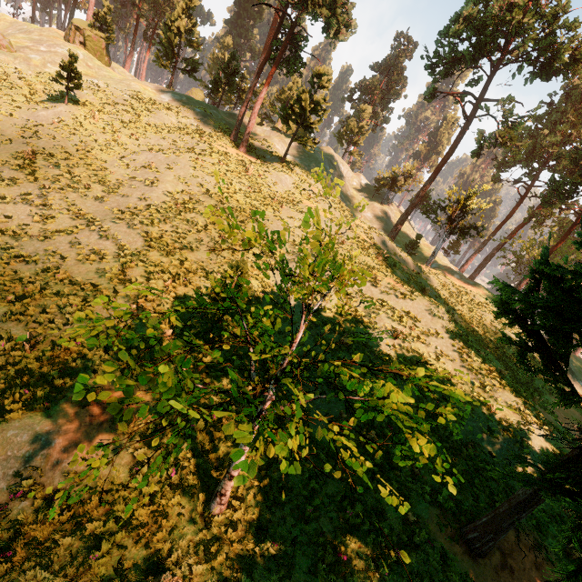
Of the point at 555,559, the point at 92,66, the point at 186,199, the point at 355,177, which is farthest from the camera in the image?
the point at 355,177

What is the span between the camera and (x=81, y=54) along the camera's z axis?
31.3 metres

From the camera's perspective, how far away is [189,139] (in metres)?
25.6

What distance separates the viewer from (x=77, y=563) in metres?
5.71

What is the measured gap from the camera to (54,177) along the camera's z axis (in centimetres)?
1627

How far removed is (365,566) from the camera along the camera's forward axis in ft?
22.3

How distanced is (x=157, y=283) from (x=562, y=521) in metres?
17.0

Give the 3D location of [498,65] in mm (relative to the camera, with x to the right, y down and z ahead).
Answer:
(19893, -21635, 27859)

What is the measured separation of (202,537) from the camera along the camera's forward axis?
21.6ft

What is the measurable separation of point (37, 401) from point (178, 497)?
4278 mm

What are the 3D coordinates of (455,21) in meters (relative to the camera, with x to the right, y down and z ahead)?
(14.91, -24.50, 26.44)

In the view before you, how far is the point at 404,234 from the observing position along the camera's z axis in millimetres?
44844

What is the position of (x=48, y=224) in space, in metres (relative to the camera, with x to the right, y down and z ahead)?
(-11.71, -3.23, 14.06)

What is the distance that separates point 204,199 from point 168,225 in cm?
378

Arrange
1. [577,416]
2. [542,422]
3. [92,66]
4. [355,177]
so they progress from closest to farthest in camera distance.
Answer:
1. [542,422]
2. [577,416]
3. [92,66]
4. [355,177]

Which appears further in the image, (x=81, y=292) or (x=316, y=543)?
(x=81, y=292)

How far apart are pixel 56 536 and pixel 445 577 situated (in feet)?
29.0

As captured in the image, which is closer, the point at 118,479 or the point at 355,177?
the point at 118,479

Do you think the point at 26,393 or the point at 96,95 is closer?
the point at 26,393

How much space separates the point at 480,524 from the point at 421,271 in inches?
967

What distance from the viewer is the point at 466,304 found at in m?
29.9

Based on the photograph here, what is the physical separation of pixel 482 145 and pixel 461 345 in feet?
74.1

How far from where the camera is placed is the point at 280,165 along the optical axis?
27828 mm
